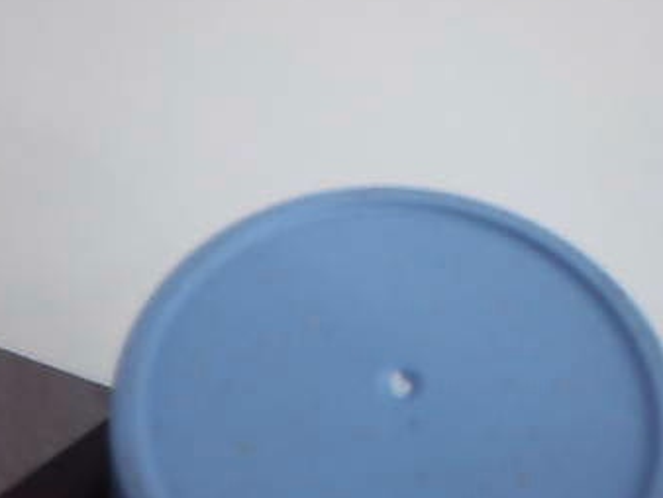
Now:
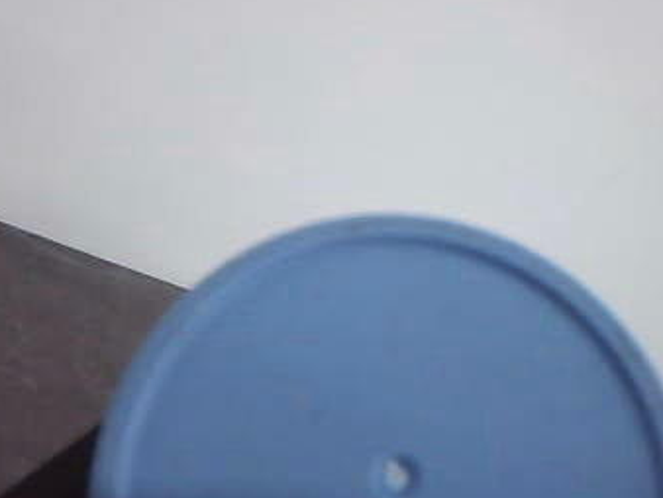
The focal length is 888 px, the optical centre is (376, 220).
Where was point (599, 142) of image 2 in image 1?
[644, 311]
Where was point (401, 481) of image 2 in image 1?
moved
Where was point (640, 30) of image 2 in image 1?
out of view
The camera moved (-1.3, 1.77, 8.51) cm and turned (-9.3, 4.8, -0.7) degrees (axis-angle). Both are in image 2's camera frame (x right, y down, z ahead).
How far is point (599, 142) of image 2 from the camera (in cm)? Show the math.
Match in image 1: (644, 311)
Lens distortion: small
Without the rotation = (644, 311) rotated by (9.3, -4.8, 0.7) degrees = (563, 169)
Shift in x = 563 - 599 = -36 px
Pixels from centre = 563 - 376 = 187 px
Depth = (focal length * move right - pixels from centre * move ahead) / shift = (888 * (-1.3) - 187 * 8.51) / (-36) = (-1154.4 - 1591.37) / (-36) = -2745.77 / (-36) = 76.3 cm
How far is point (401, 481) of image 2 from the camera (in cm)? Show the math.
Match in image 1: it moved, so can't triangulate
Depth by eye ≈ 8.1 cm
